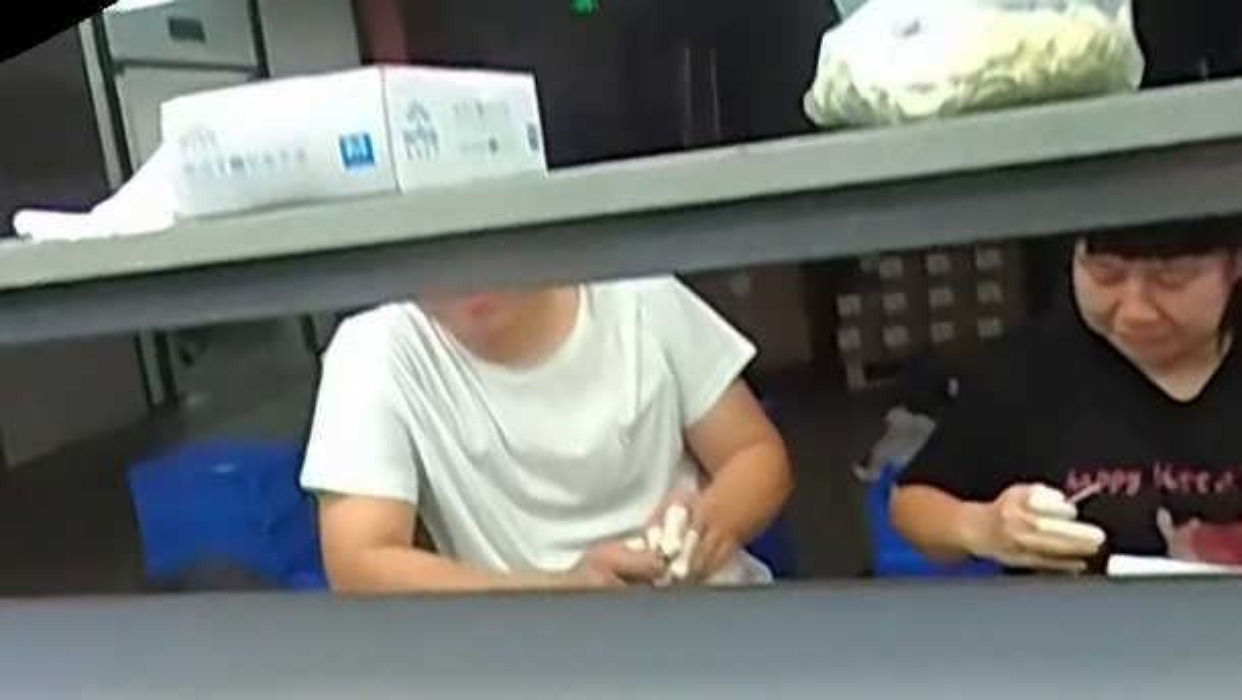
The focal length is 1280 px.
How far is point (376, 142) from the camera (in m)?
0.698
